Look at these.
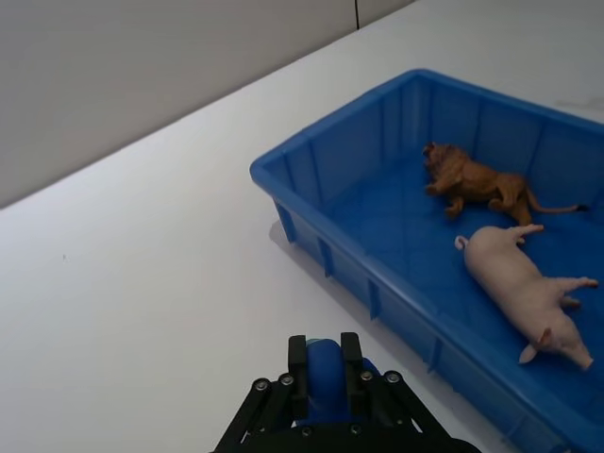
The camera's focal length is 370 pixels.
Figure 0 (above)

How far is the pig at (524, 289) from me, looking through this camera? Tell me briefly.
It's about 20.4 cm away.
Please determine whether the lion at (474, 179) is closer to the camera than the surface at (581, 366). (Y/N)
N.
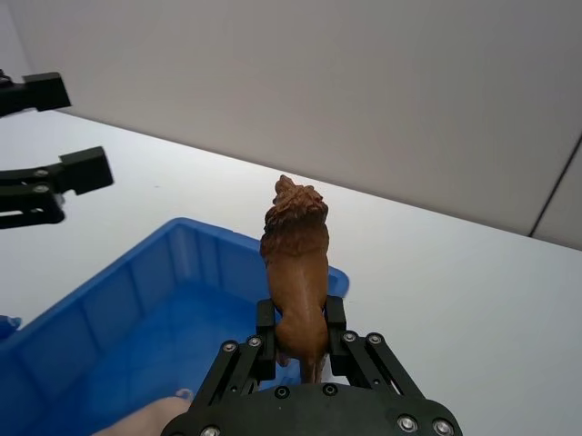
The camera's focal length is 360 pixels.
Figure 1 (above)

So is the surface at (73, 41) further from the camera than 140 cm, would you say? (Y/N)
N.
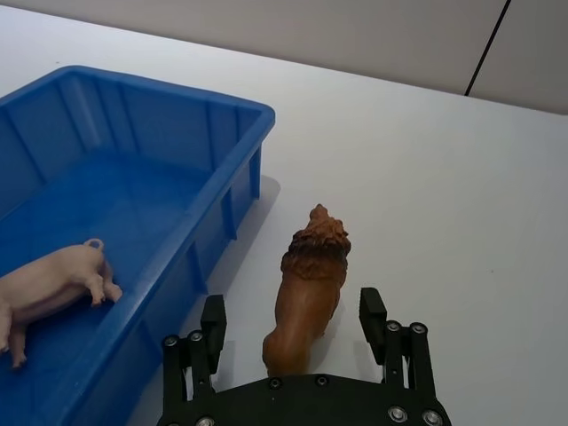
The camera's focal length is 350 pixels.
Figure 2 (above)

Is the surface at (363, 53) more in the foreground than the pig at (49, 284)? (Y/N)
N.
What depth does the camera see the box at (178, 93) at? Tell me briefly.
Roughly 25.8 cm from the viewpoint.
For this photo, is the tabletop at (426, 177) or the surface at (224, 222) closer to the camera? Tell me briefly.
The surface at (224, 222) is closer to the camera.
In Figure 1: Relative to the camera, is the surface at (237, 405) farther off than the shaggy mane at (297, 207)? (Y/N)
N.
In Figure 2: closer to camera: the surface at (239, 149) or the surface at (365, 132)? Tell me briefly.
The surface at (239, 149) is closest.
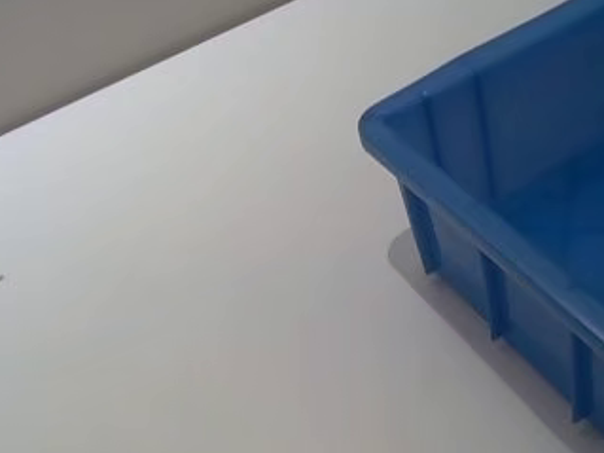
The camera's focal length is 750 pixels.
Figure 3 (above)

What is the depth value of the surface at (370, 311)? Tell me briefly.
Approximately 29.4 cm.
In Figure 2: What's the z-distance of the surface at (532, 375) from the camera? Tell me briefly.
Close to 19.7 cm.
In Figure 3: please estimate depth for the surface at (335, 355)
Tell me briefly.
Roughly 28.3 cm.
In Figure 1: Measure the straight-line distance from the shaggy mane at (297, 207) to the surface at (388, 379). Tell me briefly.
approx 8.0 cm
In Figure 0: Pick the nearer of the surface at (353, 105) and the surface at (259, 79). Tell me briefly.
Looks like the surface at (353, 105).
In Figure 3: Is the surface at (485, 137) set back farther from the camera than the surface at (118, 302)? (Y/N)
N.
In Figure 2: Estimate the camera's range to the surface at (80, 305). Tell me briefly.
The surface at (80, 305) sits about 20.9 cm away.
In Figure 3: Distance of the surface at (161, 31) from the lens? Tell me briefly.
49.0 cm from the camera.
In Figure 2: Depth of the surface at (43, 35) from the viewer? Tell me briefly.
It's about 48.5 cm away.
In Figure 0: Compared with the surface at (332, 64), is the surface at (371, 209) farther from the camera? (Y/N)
N.
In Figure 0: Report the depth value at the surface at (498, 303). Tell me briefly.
21.7 cm.
